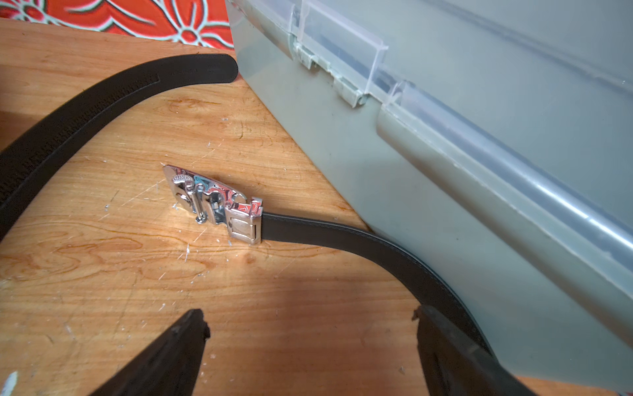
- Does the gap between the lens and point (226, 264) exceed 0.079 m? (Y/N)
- Y
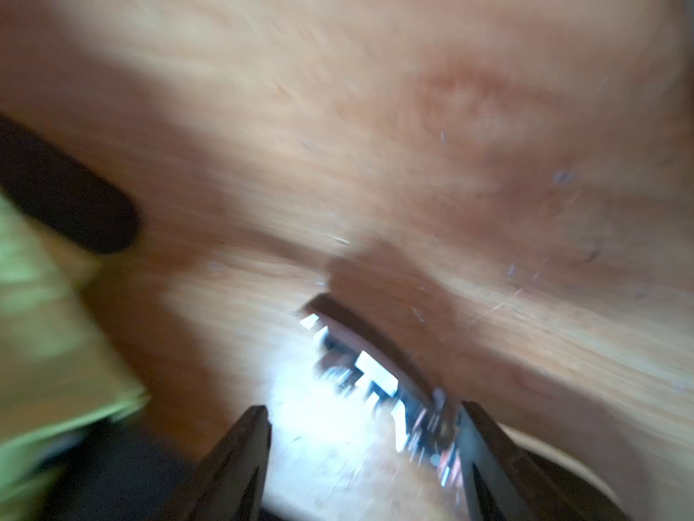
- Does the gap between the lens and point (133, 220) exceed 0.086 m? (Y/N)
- Y
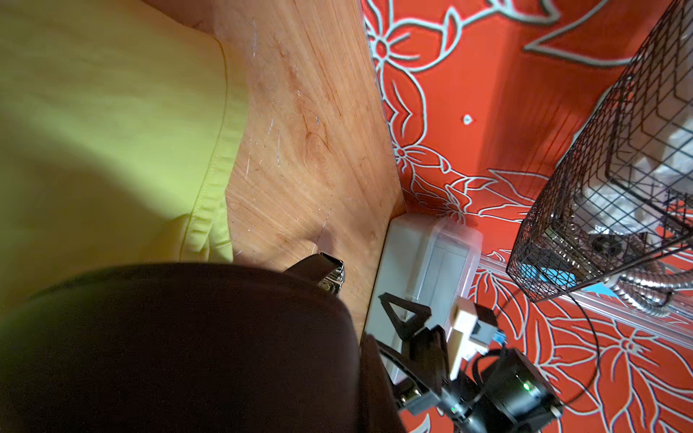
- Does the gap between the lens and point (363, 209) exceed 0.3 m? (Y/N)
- Y
